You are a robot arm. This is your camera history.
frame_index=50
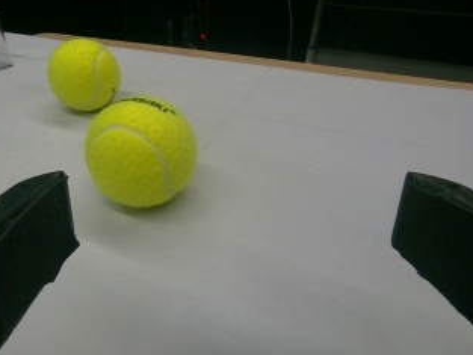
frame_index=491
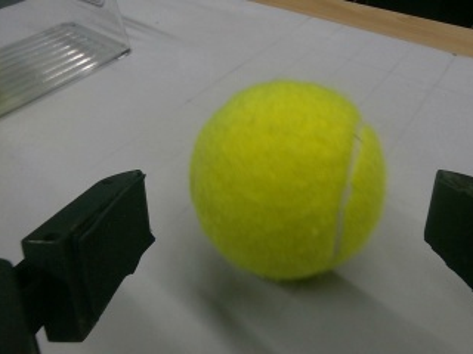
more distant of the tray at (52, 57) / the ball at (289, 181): the tray
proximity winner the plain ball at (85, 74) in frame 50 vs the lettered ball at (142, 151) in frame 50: the lettered ball
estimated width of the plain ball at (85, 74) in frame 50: 61 millimeters
